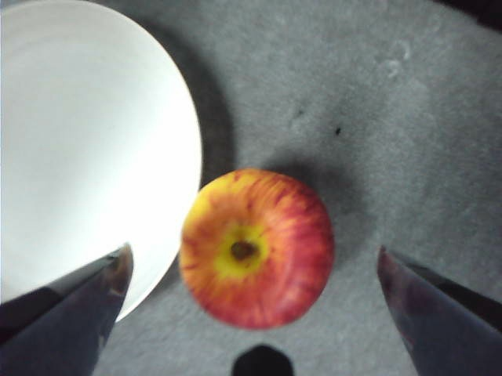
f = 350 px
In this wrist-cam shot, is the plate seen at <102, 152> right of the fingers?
No
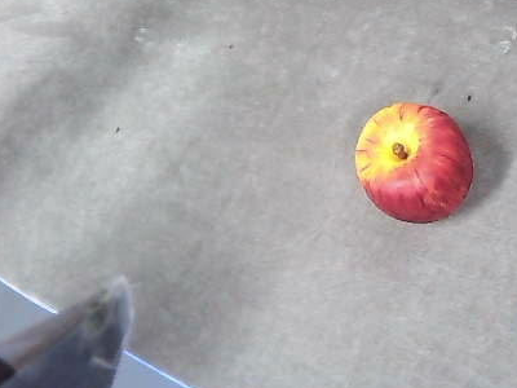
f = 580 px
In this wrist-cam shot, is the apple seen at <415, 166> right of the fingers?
Yes
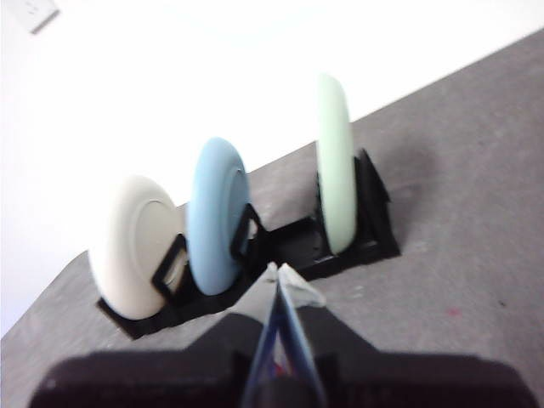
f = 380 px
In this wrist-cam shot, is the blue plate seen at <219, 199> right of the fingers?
No
